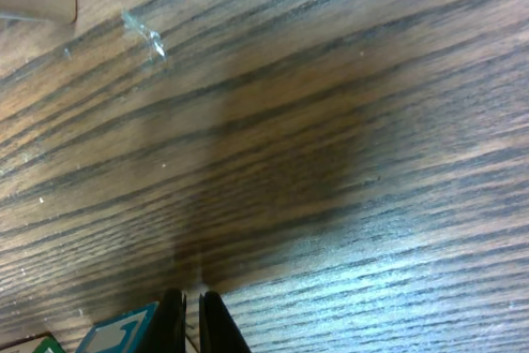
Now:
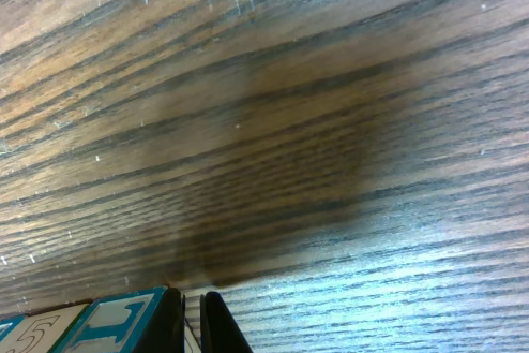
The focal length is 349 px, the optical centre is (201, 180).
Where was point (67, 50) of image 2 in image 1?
[3, 103]
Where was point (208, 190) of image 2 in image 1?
[145, 225]
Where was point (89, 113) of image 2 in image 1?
[29, 159]
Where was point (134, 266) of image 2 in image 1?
[86, 298]
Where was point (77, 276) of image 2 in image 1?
[34, 311]
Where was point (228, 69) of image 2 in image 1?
[150, 114]
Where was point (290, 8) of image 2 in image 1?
[198, 58]
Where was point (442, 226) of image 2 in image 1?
[358, 247]
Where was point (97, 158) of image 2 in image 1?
[41, 200]
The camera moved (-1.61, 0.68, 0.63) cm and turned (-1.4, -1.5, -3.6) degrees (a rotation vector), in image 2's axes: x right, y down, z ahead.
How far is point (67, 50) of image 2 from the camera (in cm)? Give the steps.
Match in image 1: (3, 103)
Lens distortion: small
Corrected for the turn = (3, 103) rotated by (1.4, 1.5, 3.6) degrees = (19, 83)
Shift in x = 19 − 67 = -48 px
Pixels from centre = 19 − 201 = -182 px
Depth = (focal length × move right − pixels from centre × move ahead) ÷ shift = (349 × (-1.61) − (-182) × 0.63) ÷ (-48) = (-561.89 − (-114.66)) ÷ (-48) = -447.23 ÷ (-48) = 9.3 cm
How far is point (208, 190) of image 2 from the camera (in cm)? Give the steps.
Match in image 1: (145, 225)
Lens distortion: small
Corrected for the turn = (145, 225) rotated by (1.4, 1.5, 3.6) degrees = (152, 213)
Shift in x = 152 − 208 = -56 px
Pixels from centre = 152 − 201 = -49 px
Depth = (focal length × move right − pixels from centre × move ahead) ÷ shift = (349 × (-1.61) − (-49) × 0.63) ÷ (-56) = (-561.89 − (-30.87)) ÷ (-56) = -531.02 ÷ (-56) = 9.5 cm
